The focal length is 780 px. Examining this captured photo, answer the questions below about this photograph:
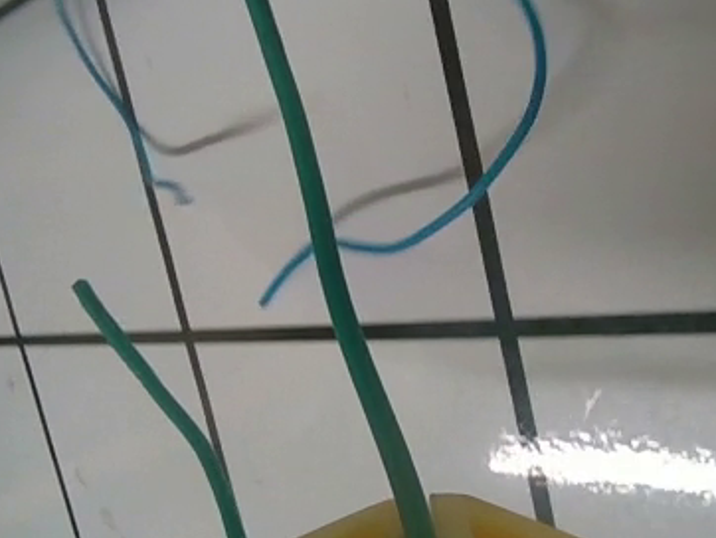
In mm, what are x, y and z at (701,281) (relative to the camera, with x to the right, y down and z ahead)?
(53, 2, 118)

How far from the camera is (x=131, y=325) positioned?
229mm

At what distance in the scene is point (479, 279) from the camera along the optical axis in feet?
0.475

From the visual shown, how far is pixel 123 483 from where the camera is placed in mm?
257

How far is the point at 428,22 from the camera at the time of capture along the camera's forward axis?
0.138 meters

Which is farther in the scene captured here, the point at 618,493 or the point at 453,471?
the point at 453,471

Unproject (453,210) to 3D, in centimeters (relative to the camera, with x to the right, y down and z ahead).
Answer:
(1.8, -1.1, 14.5)

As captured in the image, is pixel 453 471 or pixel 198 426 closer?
pixel 453 471

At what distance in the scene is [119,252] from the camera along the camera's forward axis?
22.3cm

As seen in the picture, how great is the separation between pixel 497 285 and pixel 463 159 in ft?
0.079

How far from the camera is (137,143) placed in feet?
0.670

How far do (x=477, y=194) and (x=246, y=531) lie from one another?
0.126 m

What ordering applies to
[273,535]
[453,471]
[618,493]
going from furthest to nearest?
[273,535], [453,471], [618,493]

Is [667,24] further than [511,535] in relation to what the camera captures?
Yes

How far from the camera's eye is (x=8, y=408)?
30.1 centimetres

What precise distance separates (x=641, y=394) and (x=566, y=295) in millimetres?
21

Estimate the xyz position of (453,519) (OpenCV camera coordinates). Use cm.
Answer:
(1.0, 2.6, 8.2)

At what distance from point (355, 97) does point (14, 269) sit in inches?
6.51

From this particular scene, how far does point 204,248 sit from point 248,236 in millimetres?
17

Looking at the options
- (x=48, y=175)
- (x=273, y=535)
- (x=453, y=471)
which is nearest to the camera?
(x=453, y=471)

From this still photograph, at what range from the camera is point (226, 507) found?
0.216m

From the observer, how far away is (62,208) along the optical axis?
0.238m

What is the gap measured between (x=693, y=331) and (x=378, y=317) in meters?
0.065
